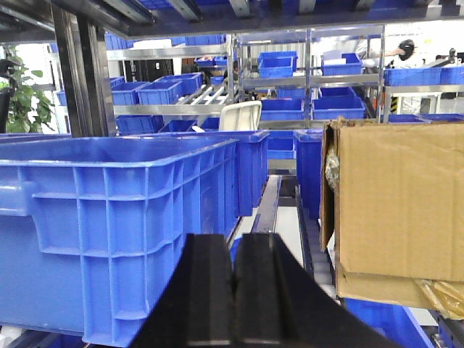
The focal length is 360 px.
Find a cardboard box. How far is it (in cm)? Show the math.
Position in the image: (394, 212)
Edges: (392, 125), (392, 303)
Apparent span = 303 - 125 = 178 px
True span ≈ 19.1 cm
Depth = focal length · true span / apparent span = 360 · 19.1 / 178 = 38.6 cm
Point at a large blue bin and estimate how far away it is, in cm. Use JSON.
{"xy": [308, 138], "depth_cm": 70.5}
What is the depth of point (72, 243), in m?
0.311
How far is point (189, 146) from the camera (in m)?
0.699
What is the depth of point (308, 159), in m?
0.720
